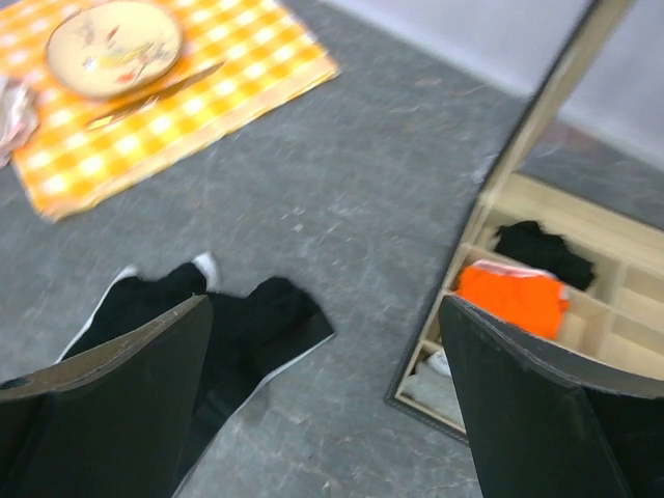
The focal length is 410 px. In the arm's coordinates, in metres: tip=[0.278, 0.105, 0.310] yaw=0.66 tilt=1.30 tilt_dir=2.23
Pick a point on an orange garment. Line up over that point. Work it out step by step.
Orange garment: pixel (526, 298)
Spot straight below the gripper: (328, 391)
Error right in the image ≈ 0.195 m
Error up in the image ≈ 0.079 m
Image right, in the arm's axes = (cos(yaw), sin(yaw)) = (cos(0.66), sin(0.66)) = (0.790, 0.613)
Image up, in the arm's axes = (-sin(yaw), cos(yaw)) = (-0.613, 0.790)
Move = error right * image right + error up * image up = 0.195 * (0.790, 0.613) + 0.079 * (-0.613, 0.790) = (0.106, 0.182) m
Goal = tip + move = (0.278, 0.105) + (0.106, 0.182) = (0.384, 0.287) m
Length of the move = sqrt(0.106^2 + 0.182^2) = 0.211 m
Lined up before the move (within 0.02 m)? 0.211 >= 0.02, so no
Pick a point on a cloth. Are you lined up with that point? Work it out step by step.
Cloth: pixel (524, 243)
Spot straight below the gripper: (328, 391)
Error right in the image ≈ 0.209 m
Error up in the image ≈ 0.143 m
Image right, in the arm's axes = (cos(yaw), sin(yaw)) = (cos(0.66), sin(0.66)) = (0.790, 0.613)
Image up, in the arm's axes = (-sin(yaw), cos(yaw)) = (-0.613, 0.790)
Move = error right * image right + error up * image up = 0.209 * (0.790, 0.613) + 0.143 * (-0.613, 0.790) = (0.077, 0.241) m
Goal = tip + move = (0.278, 0.105) + (0.077, 0.241) = (0.355, 0.346) m
Length of the move = sqrt(0.077^2 + 0.241^2) = 0.253 m
Lined up (within 0.02 m)? 0.253 >= 0.02, so no
